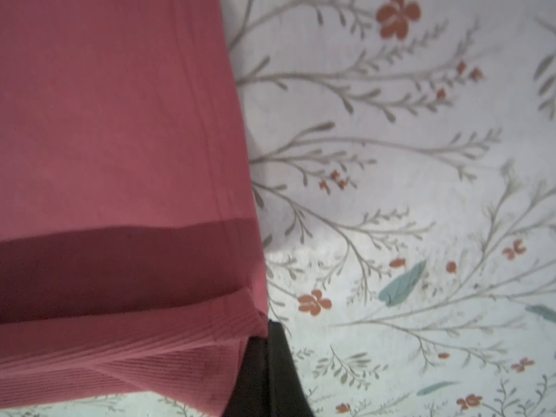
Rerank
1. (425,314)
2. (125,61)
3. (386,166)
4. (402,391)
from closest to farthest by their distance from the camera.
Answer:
(125,61) < (386,166) < (425,314) < (402,391)

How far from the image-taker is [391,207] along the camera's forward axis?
114 mm

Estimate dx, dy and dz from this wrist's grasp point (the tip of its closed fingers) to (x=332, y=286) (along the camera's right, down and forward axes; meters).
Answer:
(0.035, -0.008, 0.037)

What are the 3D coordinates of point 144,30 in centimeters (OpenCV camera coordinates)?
(-4.2, -5.2, 6.9)

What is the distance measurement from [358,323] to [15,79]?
183 millimetres

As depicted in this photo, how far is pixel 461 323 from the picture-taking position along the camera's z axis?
152 millimetres

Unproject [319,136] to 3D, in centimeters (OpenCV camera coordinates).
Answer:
(1.7, -2.8, 9.8)

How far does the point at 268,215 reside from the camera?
111mm

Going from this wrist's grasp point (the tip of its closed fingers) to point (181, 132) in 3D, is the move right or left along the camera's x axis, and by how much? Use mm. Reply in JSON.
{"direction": "left", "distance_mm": 30}

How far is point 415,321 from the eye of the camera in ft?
0.488

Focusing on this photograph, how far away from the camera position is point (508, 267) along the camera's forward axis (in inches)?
5.35

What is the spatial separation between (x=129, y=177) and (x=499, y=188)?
0.162m

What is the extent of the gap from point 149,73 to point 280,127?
0.049 m

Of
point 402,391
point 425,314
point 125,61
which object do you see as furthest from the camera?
point 402,391

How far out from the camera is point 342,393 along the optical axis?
174mm

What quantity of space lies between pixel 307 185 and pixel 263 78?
0.045 metres

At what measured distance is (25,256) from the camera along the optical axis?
89 millimetres

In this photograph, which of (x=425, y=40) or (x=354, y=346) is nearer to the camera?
(x=425, y=40)

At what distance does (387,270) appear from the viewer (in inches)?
5.12

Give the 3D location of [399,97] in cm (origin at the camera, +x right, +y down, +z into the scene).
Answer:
(4.8, -4.2, 9.4)

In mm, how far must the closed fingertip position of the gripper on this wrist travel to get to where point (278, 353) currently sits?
21

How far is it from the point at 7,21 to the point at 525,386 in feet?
1.124

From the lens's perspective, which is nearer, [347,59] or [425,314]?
[347,59]

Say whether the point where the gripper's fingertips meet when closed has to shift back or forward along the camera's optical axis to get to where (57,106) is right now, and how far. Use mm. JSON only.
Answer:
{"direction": "back", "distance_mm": 24}

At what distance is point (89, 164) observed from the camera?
0.256 feet

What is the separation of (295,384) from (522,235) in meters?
0.142
